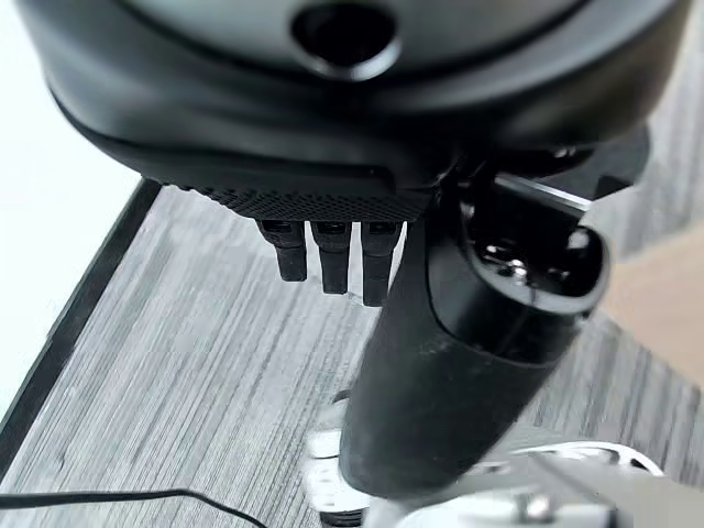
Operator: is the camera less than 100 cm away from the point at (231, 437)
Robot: Yep
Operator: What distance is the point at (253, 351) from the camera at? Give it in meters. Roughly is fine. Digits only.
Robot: 0.58
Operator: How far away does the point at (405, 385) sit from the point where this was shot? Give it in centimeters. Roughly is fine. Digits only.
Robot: 10
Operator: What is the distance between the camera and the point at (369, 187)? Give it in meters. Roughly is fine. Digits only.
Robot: 0.06
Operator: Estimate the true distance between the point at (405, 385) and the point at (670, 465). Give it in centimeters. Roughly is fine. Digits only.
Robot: 77
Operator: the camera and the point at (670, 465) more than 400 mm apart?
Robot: Yep
